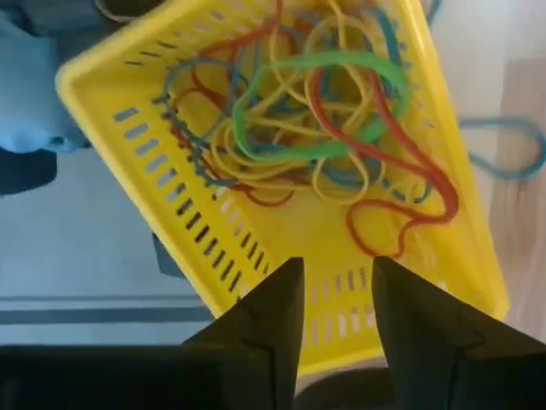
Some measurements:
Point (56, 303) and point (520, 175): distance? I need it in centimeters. I get 157.5 centimeters.
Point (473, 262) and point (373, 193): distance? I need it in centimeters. I get 5.7 centimeters.
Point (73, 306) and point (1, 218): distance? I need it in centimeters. I get 40.4 centimeters.
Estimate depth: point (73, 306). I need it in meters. The camera is 1.394 meters from point (73, 306).
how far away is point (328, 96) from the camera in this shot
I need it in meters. Approximately 0.160 meters.
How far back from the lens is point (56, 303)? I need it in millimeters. I'd say 1402 millimeters.
